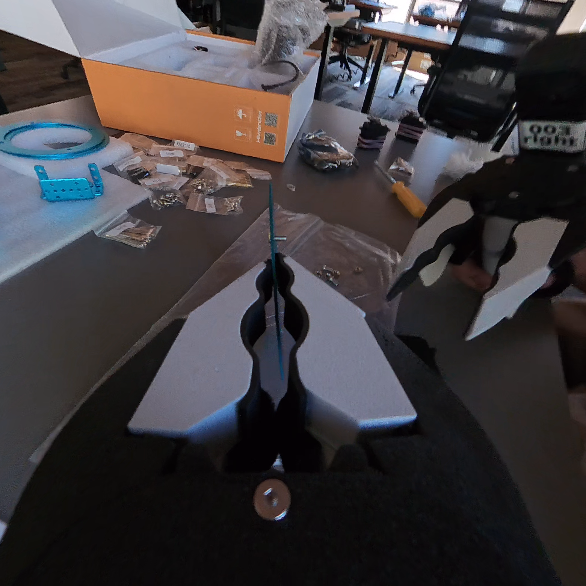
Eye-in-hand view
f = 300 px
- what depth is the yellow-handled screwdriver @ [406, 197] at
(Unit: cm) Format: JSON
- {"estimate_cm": 40.8}
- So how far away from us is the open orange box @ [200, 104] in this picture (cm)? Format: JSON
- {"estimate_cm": 39.7}
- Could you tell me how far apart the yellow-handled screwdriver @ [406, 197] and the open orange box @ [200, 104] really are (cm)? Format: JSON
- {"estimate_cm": 30.4}
